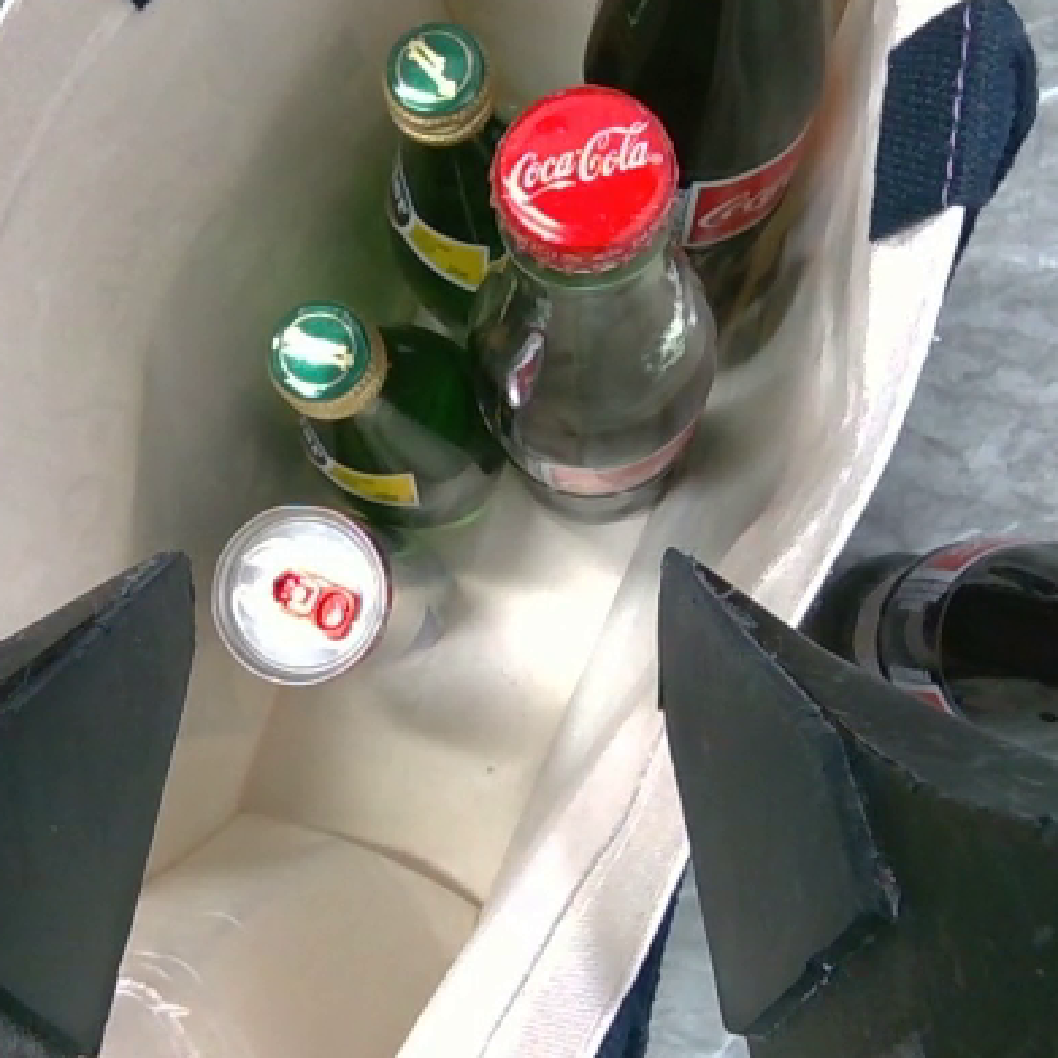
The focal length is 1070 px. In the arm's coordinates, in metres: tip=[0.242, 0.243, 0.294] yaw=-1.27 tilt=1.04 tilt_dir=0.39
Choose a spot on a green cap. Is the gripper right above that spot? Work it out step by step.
Green cap: at (439, 85)
Spot straight below the gripper: (558, 611)
Gap right in the image ≈ -0.014 m
Gap up in the image ≈ 0.127 m
Image right, in the arm's axes = (cos(yaw), sin(yaw)) = (cos(-1.27), sin(-1.27)) = (0.296, -0.955)
Image up, in the arm's axes = (-sin(yaw), cos(yaw)) = (0.955, 0.296)
Move = gap right * image right + gap up * image up = -0.014 * (0.296, -0.955) + 0.127 * (0.955, 0.296) = (0.117, 0.051) m
New position = tip + move = (0.242, 0.243) + (0.117, 0.051) = (0.359, 0.294) m
Length of the move = sqrt(0.117^2 + 0.051^2) = 0.128 m
Lined up (within 0.02 m)? 0.128 >= 0.02, so no
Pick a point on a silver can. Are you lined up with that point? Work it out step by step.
Silver can: at (317, 593)
Spot straight below the gripper: (558, 611)
Gap right in the image ≈ -0.059 m
Gap up in the image ≈ 0.004 m
Image right, in the arm's axes = (cos(yaw), sin(yaw)) = (cos(-1.27), sin(-1.27)) = (0.296, -0.955)
Image up, in the arm's axes = (-sin(yaw), cos(yaw)) = (0.955, 0.296)
Move = gap right * image right + gap up * image up = -0.059 * (0.296, -0.955) + 0.004 * (0.955, 0.296) = (-0.014, 0.058) m
New position = tip + move = (0.242, 0.243) + (-0.014, 0.058) = (0.228, 0.301) m
Length of the move = sqrt((-0.014)^2 + 0.058^2) = 0.060 m
Lined up (within 0.02 m)? 0.060 >= 0.02, so no
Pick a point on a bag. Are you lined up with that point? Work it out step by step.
Bag: at (439, 851)
Spot straight below the gripper: (558, 611)
Gap right in the image ≈ -0.047 m
Gap up in the image ≈ -0.092 m
Image right, in the arm's axes = (cos(yaw), sin(yaw)) = (cos(-1.27), sin(-1.27)) = (0.296, -0.955)
Image up, in the arm's axes = (-sin(yaw), cos(yaw)) = (0.955, 0.296)
Move = gap right * image right + gap up * image up = -0.047 * (0.296, -0.955) + (-0.092) * (0.955, 0.296) = (-0.102, 0.018) m
New position = tip + move = (0.242, 0.243) + (-0.102, 0.018) = (0.140, 0.261) m
Length of the move = sqrt((-0.102)^2 + 0.018^2) = 0.104 m
Lined up (within 0.02 m)? 0.104 >= 0.02, so no
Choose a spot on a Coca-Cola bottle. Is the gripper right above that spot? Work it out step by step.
Coca-Cola bottle: at (710, 25)
Spot straight below the gripper: (558, 611)
Gap right in the image ≈ 0.050 m
Gap up in the image ≈ 0.120 m
Image right, in the arm's axes = (cos(yaw), sin(yaw)) = (cos(-1.27), sin(-1.27)) = (0.296, -0.955)
Image up, in the arm's axes = (-sin(yaw), cos(yaw)) = (0.955, 0.296)
Move = gap right * image right + gap up * image up = 0.050 * (0.296, -0.955) + 0.120 * (0.955, 0.296) = (0.129, -0.012) m
New position = tip + move = (0.242, 0.243) + (0.129, -0.012) = (0.371, 0.231) m
Length of the move = sqrt(0.129^2 + (-0.012)^2) = 0.130 m
Lined up (within 0.02 m)? 0.130 >= 0.02, so no
